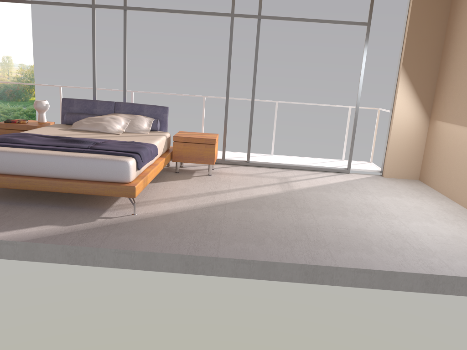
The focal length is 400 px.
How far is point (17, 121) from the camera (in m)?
6.148
